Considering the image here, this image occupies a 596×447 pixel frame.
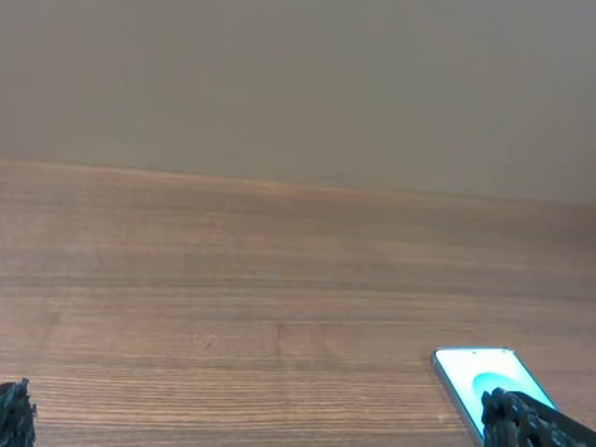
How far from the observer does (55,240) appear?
437mm

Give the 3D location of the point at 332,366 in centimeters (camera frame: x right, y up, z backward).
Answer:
(2.5, -10.5, -35.7)

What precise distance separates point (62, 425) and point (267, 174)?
0.417m

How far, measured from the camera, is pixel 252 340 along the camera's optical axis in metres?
0.366

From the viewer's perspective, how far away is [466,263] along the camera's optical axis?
1.732 feet

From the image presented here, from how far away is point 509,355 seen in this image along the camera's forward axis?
387 millimetres

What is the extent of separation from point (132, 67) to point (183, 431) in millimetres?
416

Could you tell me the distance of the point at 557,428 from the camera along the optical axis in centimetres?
8.1

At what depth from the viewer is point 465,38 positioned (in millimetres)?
593

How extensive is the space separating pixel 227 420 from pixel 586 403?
10.50 inches

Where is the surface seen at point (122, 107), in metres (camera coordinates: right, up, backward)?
(-0.206, 0.135, -0.567)

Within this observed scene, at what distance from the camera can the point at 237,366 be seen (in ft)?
1.117

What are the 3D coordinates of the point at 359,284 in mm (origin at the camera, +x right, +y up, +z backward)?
(57, -57, -458)

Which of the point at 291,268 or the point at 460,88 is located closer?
the point at 291,268

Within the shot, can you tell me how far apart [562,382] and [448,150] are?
1.160ft

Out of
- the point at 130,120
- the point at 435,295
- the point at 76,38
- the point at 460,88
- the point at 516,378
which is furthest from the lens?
the point at 460,88

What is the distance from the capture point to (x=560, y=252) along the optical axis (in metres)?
0.588

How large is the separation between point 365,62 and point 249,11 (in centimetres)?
14.8

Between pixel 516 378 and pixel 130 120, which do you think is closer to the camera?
pixel 516 378

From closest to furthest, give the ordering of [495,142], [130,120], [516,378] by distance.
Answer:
[516,378] → [130,120] → [495,142]

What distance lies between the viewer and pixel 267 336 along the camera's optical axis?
0.374 meters

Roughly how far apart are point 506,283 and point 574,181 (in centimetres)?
30.3

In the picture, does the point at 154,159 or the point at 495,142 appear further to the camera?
the point at 495,142
